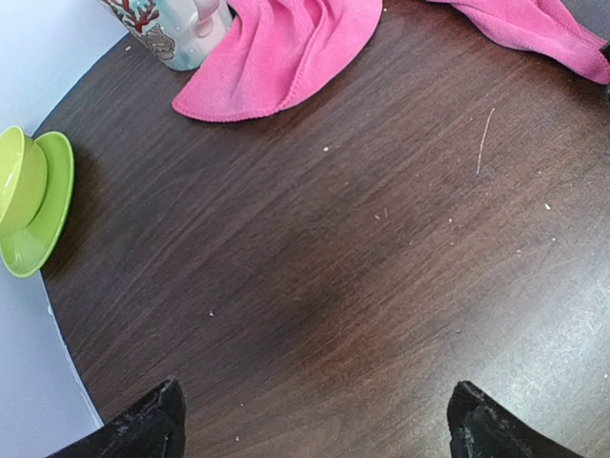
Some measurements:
Vertically in the frame, which direction is the hot pink towel at pixel (x=284, y=48) from the saucer at pixel (x=41, y=231): down or up? Up
State whether the saucer at pixel (x=41, y=231) appears to the right or left of the fingertips in the image. Left
In this image, should the gripper shift left or right to narrow the gap between itself and the pale glazed mug at pixel (x=181, y=31)? Left
quick one: in the image, would the saucer at pixel (x=41, y=231) go down or up to get to the pale glazed mug at pixel (x=181, y=31)? Up
If the gripper were moved to the right, would it end up farther from the hot pink towel at pixel (x=284, y=48)? Yes
